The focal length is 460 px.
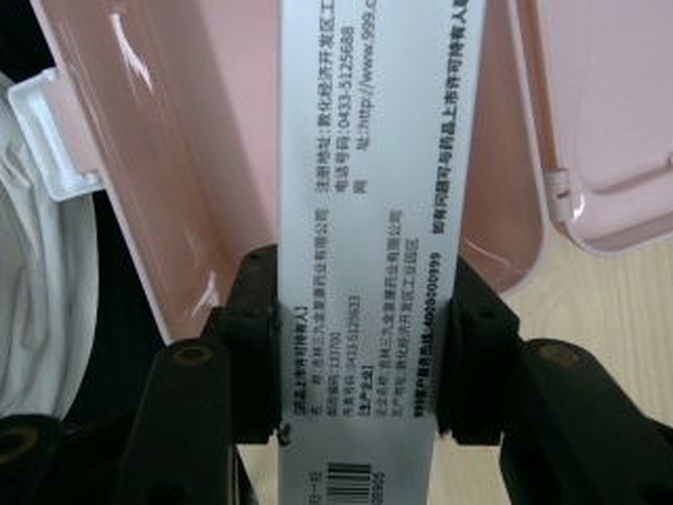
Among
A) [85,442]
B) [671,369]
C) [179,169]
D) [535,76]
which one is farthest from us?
[671,369]

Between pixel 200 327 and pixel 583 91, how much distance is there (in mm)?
199

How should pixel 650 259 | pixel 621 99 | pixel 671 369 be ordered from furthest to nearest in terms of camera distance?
pixel 671 369 → pixel 650 259 → pixel 621 99

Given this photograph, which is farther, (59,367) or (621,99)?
(59,367)

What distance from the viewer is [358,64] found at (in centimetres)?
7.0

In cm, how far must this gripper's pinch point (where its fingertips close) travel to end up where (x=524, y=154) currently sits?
10.7

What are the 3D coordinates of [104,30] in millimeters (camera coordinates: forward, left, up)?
(186, 99, 94)

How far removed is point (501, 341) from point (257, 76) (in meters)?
0.245

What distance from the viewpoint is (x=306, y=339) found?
8.4cm

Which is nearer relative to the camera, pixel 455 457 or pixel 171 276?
pixel 171 276

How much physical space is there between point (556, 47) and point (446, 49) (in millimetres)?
144

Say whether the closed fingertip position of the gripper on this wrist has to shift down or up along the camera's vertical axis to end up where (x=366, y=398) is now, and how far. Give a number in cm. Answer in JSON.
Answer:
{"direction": "down", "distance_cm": 1.9}

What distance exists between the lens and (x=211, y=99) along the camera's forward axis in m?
0.274

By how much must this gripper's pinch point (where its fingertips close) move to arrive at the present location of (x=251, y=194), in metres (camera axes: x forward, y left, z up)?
(0.180, 0.057, 0.046)

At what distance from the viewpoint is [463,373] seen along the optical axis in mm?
77

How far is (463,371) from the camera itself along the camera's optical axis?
0.077 metres

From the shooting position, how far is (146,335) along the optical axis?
38.1 centimetres

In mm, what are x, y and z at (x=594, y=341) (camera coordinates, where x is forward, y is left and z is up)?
(353, -192, -67)

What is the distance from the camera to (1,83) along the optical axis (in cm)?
30.4

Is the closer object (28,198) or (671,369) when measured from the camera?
(28,198)

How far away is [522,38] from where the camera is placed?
0.175 meters

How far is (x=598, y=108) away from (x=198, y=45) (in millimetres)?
214

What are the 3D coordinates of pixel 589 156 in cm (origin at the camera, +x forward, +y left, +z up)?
(21.5, -11.5, 4.4)

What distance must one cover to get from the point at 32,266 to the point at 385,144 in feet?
1.081

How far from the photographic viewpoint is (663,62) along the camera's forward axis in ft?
0.706

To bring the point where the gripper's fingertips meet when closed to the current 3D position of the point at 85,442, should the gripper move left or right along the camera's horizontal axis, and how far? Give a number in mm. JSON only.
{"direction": "left", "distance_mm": 36}
